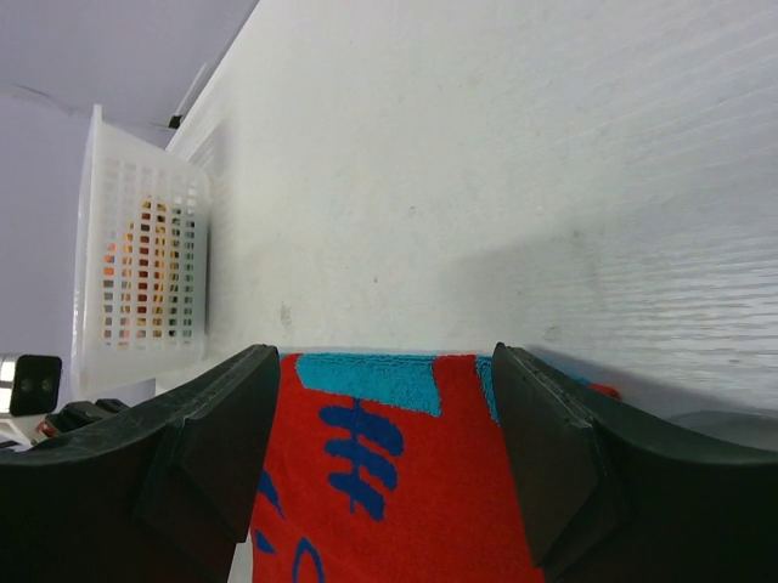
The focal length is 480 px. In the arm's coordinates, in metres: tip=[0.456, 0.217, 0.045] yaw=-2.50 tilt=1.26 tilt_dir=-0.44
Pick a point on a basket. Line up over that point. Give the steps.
Basket: pixel (141, 267)
Going straight down, the gripper lands at: (464, 350)
Gap right in the image: about -0.338 m
Gap up in the image: about 0.073 m
Image right, in the arm's axes = (cos(yaw), sin(yaw)) = (cos(-2.50), sin(-2.50)) = (-0.801, -0.598)
Image up, in the arm's axes = (-sin(yaw), cos(yaw)) = (0.598, -0.801)
Move = gap right * image right + gap up * image up = -0.338 * (-0.801, -0.598) + 0.073 * (0.598, -0.801) = (0.314, 0.144) m
Goal = tip + move = (0.456, 0.217) + (0.314, 0.144) = (0.770, 0.361) m
Length of the move = sqrt(0.314^2 + 0.144^2) = 0.345 m
Lined up already (within 0.02 m)? 0.345 >= 0.02, so no
